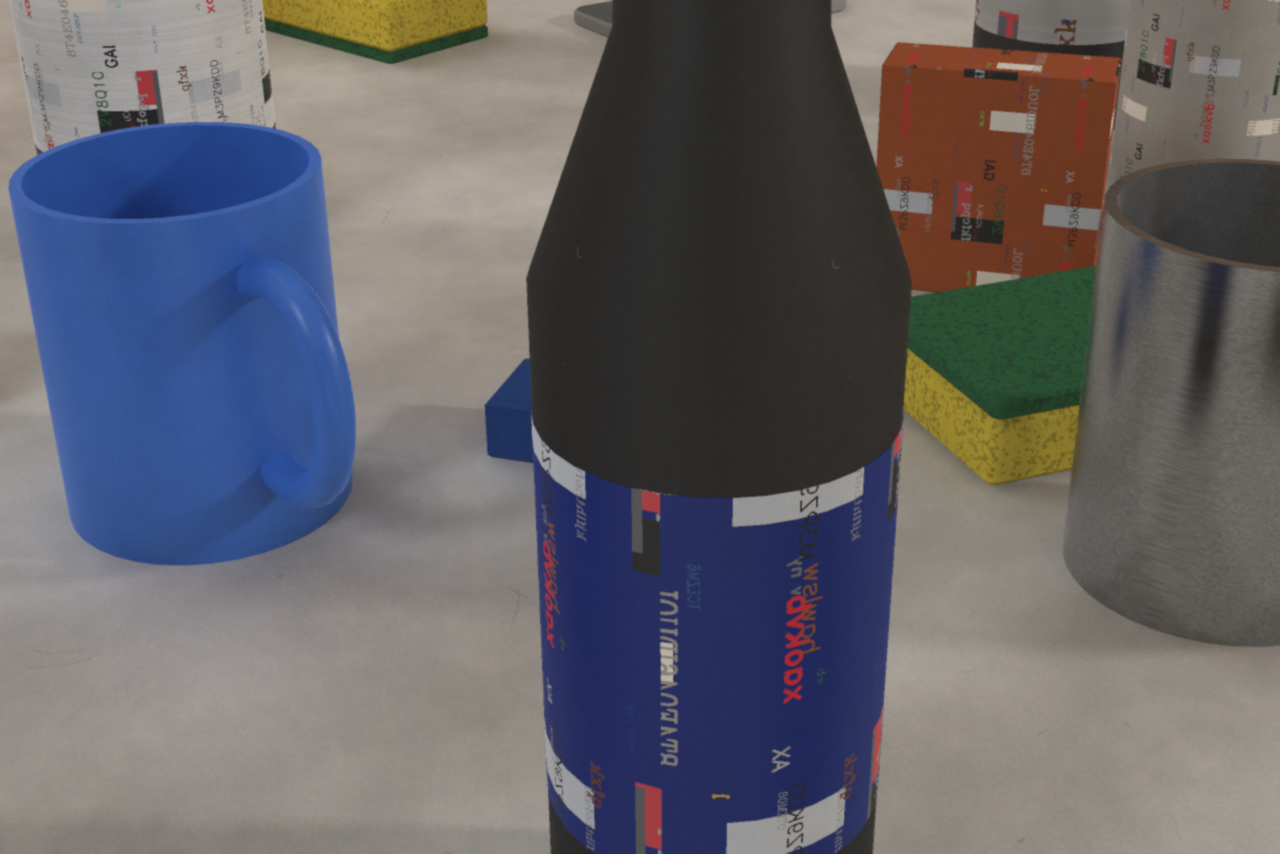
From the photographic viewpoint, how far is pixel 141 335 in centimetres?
42.6

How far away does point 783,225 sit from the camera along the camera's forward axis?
0.802ft

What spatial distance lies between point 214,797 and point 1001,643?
0.19 meters

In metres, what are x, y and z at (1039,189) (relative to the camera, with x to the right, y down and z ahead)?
(0.134, -0.080, 0.584)

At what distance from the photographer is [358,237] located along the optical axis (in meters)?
0.66

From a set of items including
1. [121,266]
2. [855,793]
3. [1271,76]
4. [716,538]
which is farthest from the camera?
[1271,76]

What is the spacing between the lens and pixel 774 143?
24.3 centimetres

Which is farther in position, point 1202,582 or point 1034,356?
point 1034,356

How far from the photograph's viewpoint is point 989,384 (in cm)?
48.6

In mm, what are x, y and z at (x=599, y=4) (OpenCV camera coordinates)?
(-22, -229, 942)

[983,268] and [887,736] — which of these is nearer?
[887,736]

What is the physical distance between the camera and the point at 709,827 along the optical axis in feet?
0.94

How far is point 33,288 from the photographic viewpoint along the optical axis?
0.44 m

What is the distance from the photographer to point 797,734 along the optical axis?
0.28 meters

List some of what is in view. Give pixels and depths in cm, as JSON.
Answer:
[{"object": "mug", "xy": [188, 338], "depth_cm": 42.8}]

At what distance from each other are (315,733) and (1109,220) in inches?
8.59

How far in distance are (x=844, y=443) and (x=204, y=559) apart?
0.25 metres

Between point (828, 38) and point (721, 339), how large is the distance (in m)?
0.05
